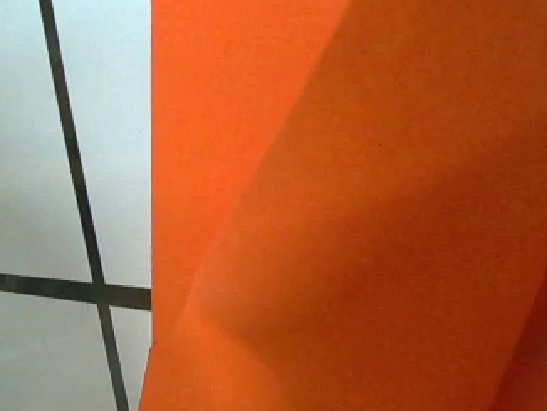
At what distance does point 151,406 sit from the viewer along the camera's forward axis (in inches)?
4.27

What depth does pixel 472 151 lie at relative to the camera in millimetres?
64

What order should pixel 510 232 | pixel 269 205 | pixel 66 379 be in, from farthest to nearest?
pixel 66 379 > pixel 269 205 > pixel 510 232

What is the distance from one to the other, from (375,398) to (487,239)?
0.03 metres

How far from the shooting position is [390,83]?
6.8cm

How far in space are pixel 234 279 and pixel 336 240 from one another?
19 mm

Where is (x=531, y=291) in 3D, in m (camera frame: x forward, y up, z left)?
(0.064, -0.008, -0.025)

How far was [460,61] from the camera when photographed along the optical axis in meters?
0.06

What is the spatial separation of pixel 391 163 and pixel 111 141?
5.5cm

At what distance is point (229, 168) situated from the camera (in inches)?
3.54

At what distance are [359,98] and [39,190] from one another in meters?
0.08

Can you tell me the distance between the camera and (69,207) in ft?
0.40

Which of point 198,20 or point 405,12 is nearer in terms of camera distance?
point 405,12

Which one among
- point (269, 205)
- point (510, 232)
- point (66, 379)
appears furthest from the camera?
point (66, 379)

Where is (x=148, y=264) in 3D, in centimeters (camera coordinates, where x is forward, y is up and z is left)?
(10.8, -1.0, 2.0)

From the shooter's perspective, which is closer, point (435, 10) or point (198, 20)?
point (435, 10)

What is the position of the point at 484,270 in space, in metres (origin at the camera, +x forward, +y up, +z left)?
(0.066, -0.007, -0.021)

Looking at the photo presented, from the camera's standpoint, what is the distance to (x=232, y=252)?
3.53 inches

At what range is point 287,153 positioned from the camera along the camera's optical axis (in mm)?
79

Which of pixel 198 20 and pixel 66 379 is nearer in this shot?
pixel 198 20

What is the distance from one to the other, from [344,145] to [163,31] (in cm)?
3.5

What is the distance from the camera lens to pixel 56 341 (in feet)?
0.44

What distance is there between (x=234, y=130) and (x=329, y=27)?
20 millimetres
